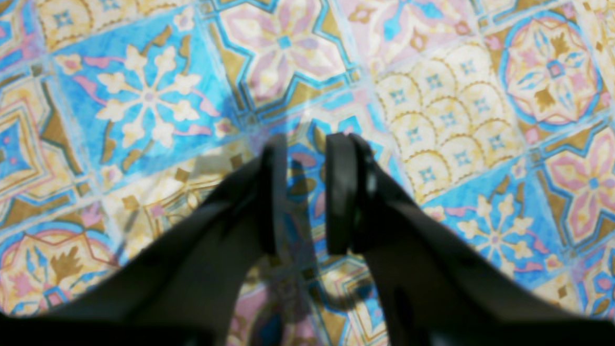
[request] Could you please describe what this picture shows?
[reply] Two dark, blurry gripper fingers reach over a surface covered in a colourful patchwork of floral and geometric tile-like designs.
[request] Tell me the distance from the camera to the surface at (375, 78). Use inches. Tell me briefly.
[reply] 7.5 in.
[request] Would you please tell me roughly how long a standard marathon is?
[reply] A standard marathon is about 42.195 kilometres long.
[request] How far does the tablecloth at (447, 110) lie from the point of view of this shot (inches)? Answer in a sentence.
[reply] It's roughly 7.7 in from the lens.
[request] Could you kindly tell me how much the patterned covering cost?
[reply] Sorry, the photo can't show that.
[request] How far from the camera would you say the surface at (551, 217) is (inches)? Tell me briefly.
[reply] Maybe 7.9 in.
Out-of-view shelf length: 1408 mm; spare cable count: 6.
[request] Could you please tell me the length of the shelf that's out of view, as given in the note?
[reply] 1408 mm
[request] What's the z-distance of the surface at (393, 61) from the camera (inches)? Tell me briefly.
[reply] Looks like 7.6 in.
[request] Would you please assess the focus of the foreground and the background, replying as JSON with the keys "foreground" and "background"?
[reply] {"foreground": "blurry", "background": "mostly sharp"}
